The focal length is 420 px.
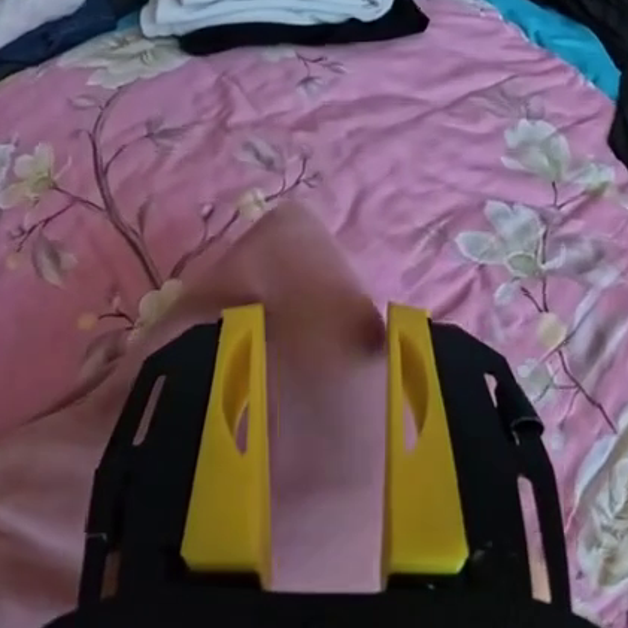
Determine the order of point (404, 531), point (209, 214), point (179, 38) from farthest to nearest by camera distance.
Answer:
point (179, 38) > point (209, 214) > point (404, 531)

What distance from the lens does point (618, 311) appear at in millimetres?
376

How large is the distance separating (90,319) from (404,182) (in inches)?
13.08

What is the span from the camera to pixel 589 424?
0.342 metres

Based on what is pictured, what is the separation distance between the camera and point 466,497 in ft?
0.218

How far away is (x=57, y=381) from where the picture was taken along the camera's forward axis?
326 mm

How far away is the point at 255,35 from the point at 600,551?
0.694 meters

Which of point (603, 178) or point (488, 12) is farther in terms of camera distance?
point (488, 12)

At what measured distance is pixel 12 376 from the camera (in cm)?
32.6

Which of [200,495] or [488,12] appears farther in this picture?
[488,12]

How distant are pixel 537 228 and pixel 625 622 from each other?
41.5cm

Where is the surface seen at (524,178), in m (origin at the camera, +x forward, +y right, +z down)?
(0.427, 0.240, -0.155)

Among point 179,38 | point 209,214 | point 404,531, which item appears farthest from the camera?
point 179,38

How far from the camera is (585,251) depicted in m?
0.398

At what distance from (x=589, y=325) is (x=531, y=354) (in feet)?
0.267

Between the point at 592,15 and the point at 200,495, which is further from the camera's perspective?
the point at 592,15

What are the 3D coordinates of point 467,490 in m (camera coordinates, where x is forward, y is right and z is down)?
(0.068, 0.027, 0.031)

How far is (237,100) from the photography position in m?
0.444

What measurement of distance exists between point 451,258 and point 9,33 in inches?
26.62

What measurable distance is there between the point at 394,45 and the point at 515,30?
0.841 feet

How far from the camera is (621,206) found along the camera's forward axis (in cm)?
41.8

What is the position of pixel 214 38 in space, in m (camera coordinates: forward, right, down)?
(0.468, -0.133, -0.358)

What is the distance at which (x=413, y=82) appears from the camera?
466 mm
